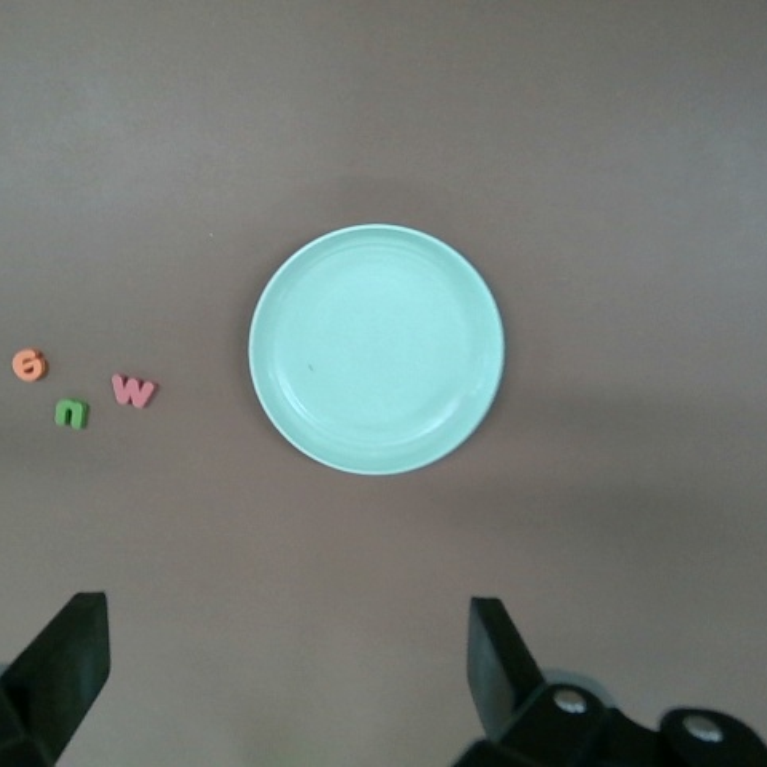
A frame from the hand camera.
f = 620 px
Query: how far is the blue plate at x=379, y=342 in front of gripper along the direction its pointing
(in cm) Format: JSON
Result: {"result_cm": 35.0}
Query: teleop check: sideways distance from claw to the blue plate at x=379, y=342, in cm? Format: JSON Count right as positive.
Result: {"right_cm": 5.0}
